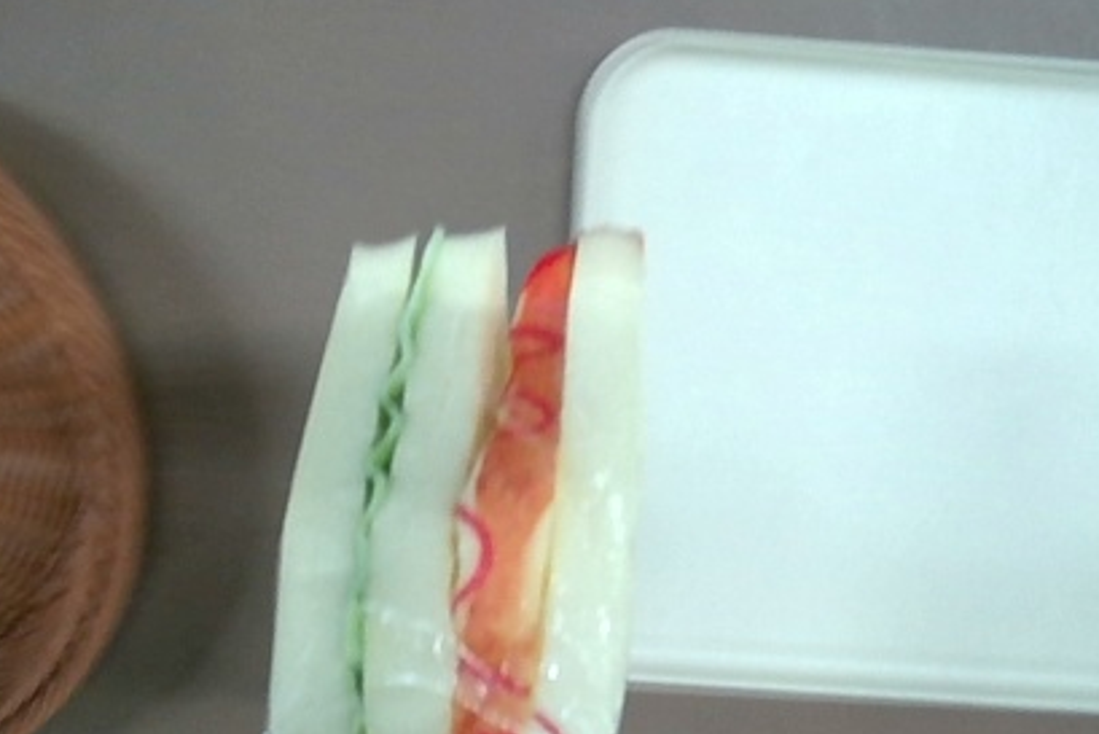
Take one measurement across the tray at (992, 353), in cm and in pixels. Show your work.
True span ≈ 26.7 cm
Opposite edges: (978, 703), (1020, 60)
Apparent span = √((1020 - 978)² + (703 - 60)²) = 644 px
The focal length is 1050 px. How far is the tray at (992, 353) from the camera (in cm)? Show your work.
Depth = focal length · true span / apparent span = 1050 · 26.7 / 644 = 43.5 cm
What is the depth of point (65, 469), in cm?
42.7
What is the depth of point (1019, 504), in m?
0.437
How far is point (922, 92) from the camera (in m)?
0.399
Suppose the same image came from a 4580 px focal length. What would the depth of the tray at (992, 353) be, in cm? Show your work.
Depth = focal length · true span / apparent span = 4580 · 26.7 / 644 = 189.9 cm
